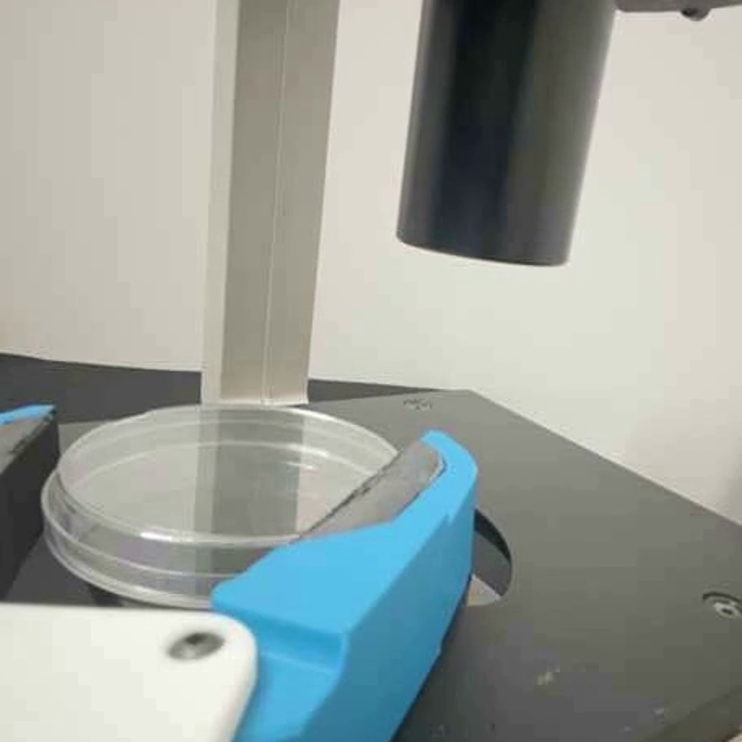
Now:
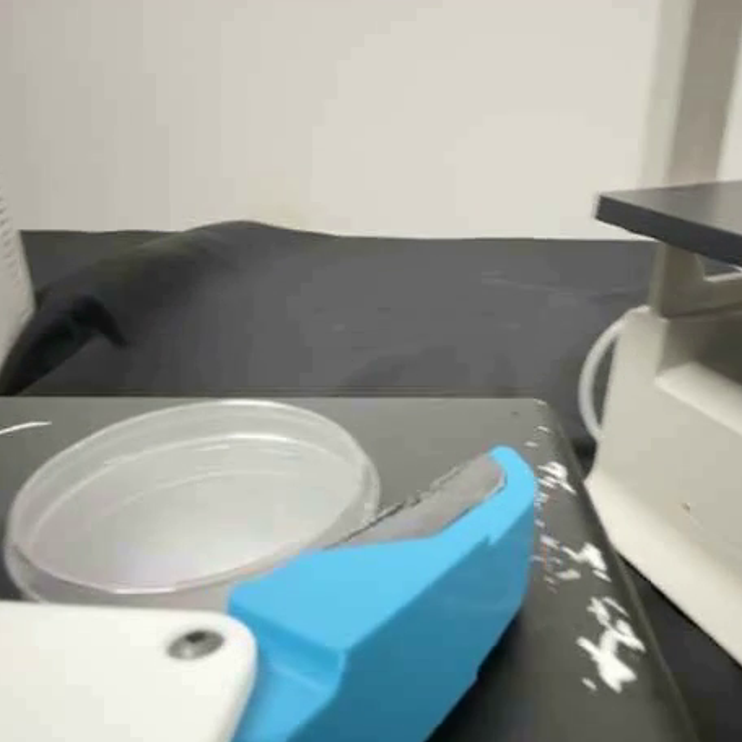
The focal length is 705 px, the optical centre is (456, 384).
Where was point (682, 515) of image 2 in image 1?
out of view
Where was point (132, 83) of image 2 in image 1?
out of view
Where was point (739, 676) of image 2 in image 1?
out of view
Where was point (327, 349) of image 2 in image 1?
out of view
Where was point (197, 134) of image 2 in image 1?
out of view
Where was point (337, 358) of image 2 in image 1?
out of view
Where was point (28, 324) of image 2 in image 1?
out of view
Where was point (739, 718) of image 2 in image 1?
out of view
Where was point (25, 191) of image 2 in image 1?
out of view
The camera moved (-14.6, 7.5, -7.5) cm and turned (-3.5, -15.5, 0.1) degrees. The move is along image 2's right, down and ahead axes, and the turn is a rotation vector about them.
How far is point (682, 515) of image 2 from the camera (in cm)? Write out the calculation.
Match in image 1: out of view, so can't triangulate
Depth ≈ 33.8 cm
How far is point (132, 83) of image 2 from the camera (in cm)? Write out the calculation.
Match in image 1: out of view, so can't triangulate
Depth ≈ 94.2 cm
